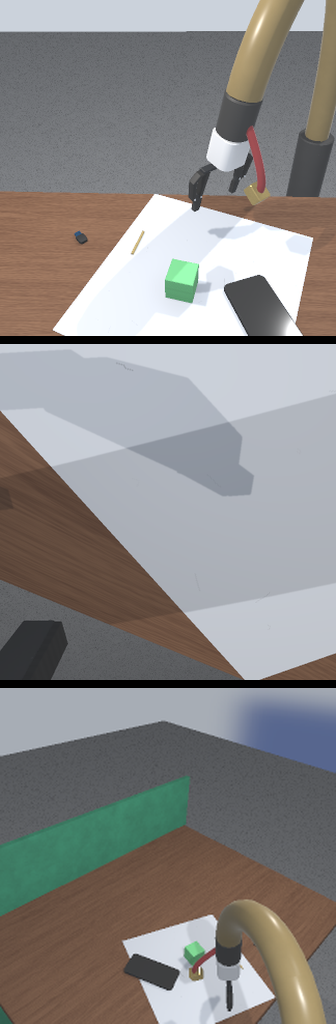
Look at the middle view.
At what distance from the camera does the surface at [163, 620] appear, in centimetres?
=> 19.0 cm
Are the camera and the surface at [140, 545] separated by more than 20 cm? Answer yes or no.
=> no
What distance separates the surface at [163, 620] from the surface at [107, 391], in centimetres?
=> 13.1 cm
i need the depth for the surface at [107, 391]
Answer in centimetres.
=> 11.8 cm
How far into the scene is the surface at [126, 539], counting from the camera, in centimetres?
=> 15.6 cm
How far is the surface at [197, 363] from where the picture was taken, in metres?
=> 0.112 m
